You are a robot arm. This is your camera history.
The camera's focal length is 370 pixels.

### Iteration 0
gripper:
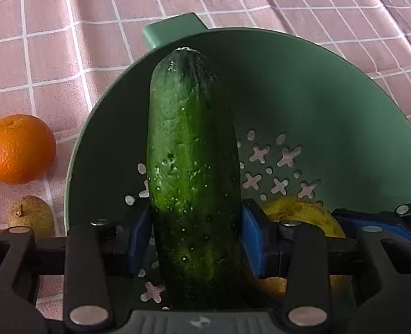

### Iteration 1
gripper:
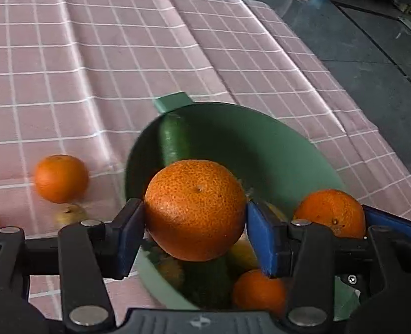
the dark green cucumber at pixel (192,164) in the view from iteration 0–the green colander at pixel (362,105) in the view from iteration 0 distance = 129 millimeters
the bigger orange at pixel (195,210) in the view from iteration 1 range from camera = 147 millimeters
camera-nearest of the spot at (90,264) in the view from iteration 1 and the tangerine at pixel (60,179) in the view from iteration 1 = the spot at (90,264) in the view from iteration 1
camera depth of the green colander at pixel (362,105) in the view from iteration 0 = 209 millimeters
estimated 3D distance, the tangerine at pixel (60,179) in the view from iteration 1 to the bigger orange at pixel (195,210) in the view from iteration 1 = 157 millimeters
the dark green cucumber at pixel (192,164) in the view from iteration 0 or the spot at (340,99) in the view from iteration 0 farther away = the spot at (340,99) in the view from iteration 0
